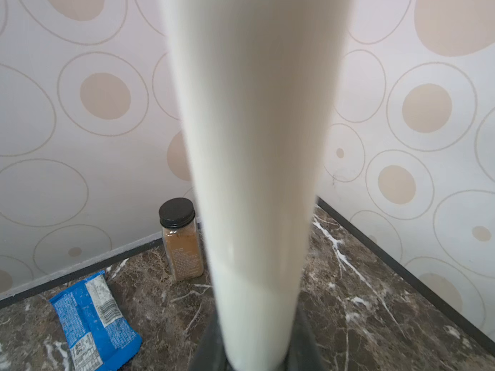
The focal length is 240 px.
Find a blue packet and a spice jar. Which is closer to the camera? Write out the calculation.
Blue packet: pixel (104, 342), depth ≈ 26.3 cm
Spice jar: pixel (177, 211), depth ≈ 29.6 cm
Compare the depths: 26.3 < 29.6
Closer to the camera: blue packet
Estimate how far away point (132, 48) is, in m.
0.316
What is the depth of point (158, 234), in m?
0.465
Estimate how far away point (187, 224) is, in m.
0.295
